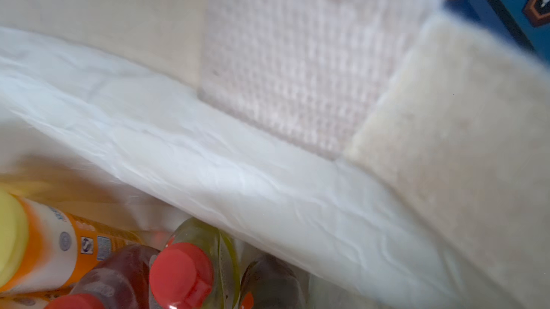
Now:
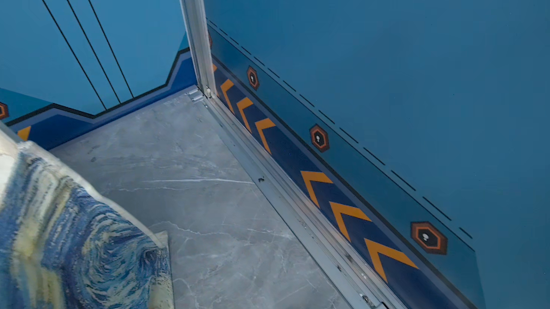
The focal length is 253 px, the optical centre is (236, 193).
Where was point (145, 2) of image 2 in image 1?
out of view
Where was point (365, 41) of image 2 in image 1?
out of view
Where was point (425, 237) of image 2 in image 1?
out of view
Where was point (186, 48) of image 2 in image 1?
out of view
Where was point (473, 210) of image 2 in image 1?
out of view
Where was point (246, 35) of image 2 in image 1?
out of view
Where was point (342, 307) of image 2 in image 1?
out of view
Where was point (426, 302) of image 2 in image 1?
out of view
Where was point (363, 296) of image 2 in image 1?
out of view
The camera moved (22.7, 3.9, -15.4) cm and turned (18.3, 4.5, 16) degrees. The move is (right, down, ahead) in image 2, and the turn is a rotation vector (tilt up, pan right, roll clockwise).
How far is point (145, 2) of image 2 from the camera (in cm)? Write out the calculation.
Match in image 1: out of view, so can't triangulate
Depth by eye: about 53.0 cm
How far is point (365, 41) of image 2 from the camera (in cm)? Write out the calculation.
Match in image 1: out of view, so can't triangulate
Depth by eye: about 26.8 cm
